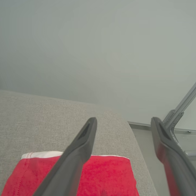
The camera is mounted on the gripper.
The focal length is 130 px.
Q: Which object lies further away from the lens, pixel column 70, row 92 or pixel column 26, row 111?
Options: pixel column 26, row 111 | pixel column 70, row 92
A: pixel column 70, row 92
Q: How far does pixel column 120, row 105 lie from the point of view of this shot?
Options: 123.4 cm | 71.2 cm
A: 71.2 cm
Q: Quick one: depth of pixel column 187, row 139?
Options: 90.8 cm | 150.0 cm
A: 90.8 cm
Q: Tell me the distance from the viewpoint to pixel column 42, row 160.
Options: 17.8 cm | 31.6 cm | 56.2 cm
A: 17.8 cm
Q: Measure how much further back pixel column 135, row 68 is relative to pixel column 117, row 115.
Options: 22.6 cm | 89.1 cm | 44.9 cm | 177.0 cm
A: 22.6 cm
